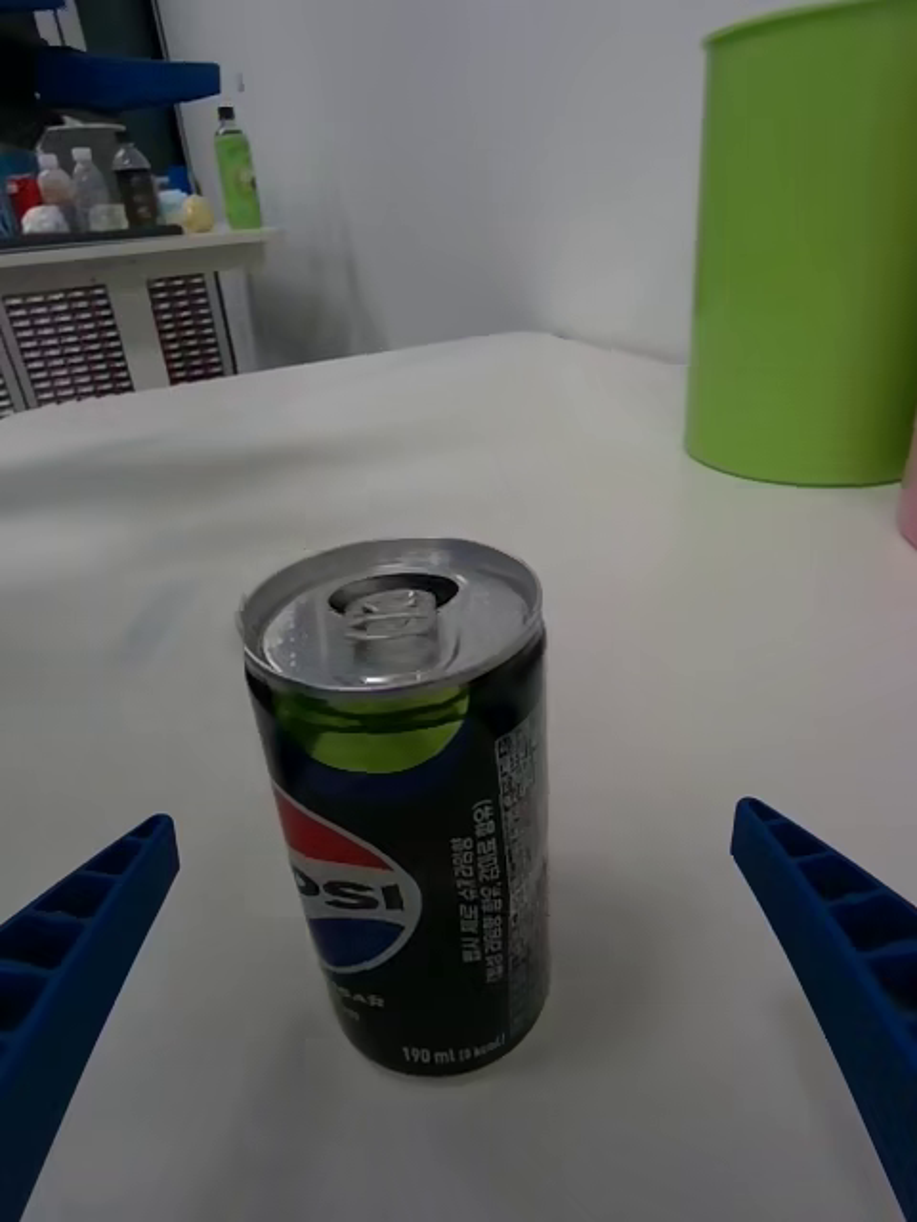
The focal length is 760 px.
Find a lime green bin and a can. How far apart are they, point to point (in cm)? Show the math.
Lime green bin: at (807, 281), depth: about 37.4 cm
Can: at (402, 728), depth: about 11.0 cm
Offset in the image plane: about 26.3 cm
Depth offset = 37.4 - 11.0 = 26.4 cm
Total distance = sqrt(offset in the image plane^2 + depth offset^2) = sqrt(26.3^2 + 26.4^2) = 37.3 cm
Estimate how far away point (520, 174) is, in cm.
86.1
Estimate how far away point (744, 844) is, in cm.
14.2
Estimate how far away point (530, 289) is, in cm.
91.3
